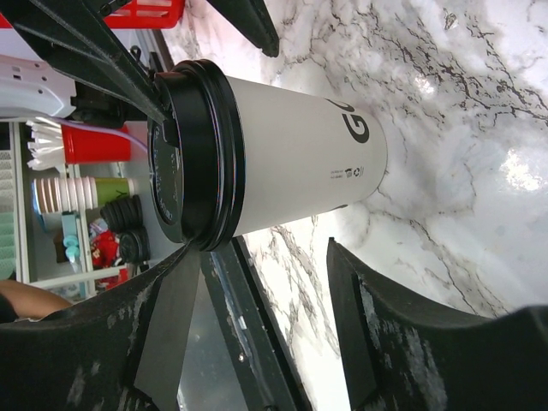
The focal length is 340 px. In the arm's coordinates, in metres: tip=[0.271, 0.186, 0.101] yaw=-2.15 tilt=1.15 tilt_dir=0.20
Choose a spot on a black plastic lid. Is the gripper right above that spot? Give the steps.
Black plastic lid: at (197, 157)
Where the gripper would land: (396, 226)
Gap right in the image ~ -0.004 m
Gap up in the image ~ 0.042 m
Image right, in the arm's axes = (cos(yaw), sin(yaw)) = (cos(-2.15), sin(-2.15)) = (-0.547, -0.837)
Image up, in the arm's axes = (-sin(yaw), cos(yaw)) = (0.837, -0.547)
Move = gap right * image right + gap up * image up = -0.004 * (-0.547, -0.837) + 0.042 * (0.837, -0.547) = (0.037, -0.020) m
Target = tip + move = (0.271, 0.186) + (0.037, -0.020) = (0.308, 0.166) m
Length of the move = sqrt(0.037**2 + (-0.020)**2) = 0.042 m
Lined up (within 0.02 m)? 0.042 >= 0.02, so no
